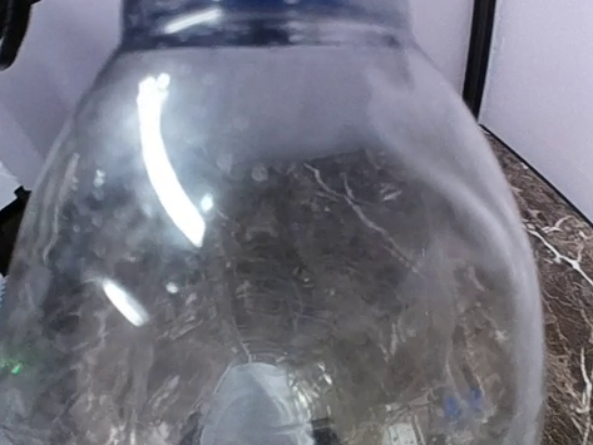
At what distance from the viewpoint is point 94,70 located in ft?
1.729

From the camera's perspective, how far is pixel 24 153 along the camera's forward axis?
1.847ft

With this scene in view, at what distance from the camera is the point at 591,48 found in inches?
19.16

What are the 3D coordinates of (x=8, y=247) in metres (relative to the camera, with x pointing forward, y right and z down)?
(0.370, -0.293, 0.028)

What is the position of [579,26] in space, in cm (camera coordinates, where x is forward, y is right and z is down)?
(49.3, 42.2, -27.7)

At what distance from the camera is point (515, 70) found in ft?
2.146

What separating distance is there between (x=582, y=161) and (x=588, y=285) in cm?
21.1

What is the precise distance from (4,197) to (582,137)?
766 millimetres

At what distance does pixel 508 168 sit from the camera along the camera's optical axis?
64.6 centimetres

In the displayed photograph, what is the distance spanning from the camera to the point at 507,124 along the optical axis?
0.719 m

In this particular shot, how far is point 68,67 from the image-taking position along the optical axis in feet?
1.668

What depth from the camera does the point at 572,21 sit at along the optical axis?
19.77 inches

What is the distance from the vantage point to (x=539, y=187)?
0.608 m

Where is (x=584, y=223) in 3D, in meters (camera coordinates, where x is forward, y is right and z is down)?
(0.544, 0.430, 0.005)

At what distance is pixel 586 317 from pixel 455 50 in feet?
1.685

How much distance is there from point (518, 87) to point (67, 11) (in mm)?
720
